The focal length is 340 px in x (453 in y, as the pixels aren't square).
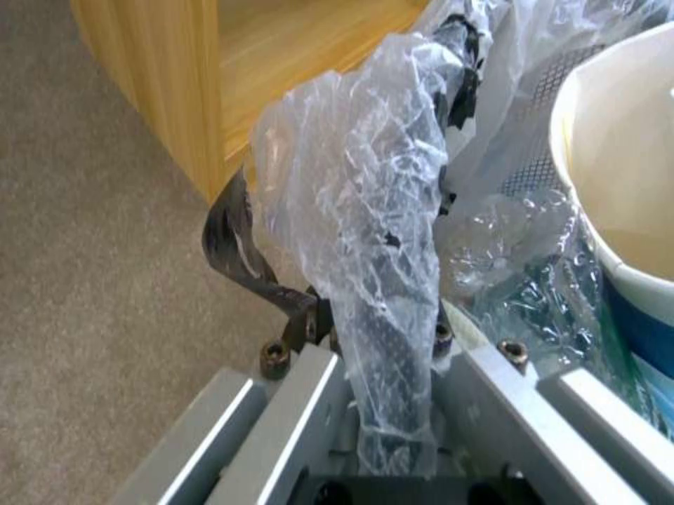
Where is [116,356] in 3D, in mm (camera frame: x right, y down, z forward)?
(-277, 97, 430)

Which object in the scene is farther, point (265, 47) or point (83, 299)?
point (265, 47)

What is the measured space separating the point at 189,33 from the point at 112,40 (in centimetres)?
23.5

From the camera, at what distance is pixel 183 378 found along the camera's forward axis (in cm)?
43.7

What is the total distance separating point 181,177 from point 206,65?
21.0 cm

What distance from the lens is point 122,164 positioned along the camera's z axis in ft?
1.772

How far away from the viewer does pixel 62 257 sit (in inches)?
18.22

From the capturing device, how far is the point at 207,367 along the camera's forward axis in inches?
17.68

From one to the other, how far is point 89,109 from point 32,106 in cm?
7.9

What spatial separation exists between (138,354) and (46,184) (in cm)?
25.2

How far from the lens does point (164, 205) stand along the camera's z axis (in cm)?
52.8

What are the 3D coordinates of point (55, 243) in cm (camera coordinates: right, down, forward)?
(-38.7, -1.2, 46.7)

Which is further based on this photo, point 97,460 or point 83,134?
point 83,134

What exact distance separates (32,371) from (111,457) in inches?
4.96

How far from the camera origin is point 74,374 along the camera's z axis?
16.20 inches

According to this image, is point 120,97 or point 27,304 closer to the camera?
point 27,304

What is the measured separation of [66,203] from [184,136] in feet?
0.610

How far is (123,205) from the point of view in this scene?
51.3 cm

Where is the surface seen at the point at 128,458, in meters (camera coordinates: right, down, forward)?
(-0.239, 0.176, 0.391)

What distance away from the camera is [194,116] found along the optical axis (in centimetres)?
45.6

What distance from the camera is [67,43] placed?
2.008 feet
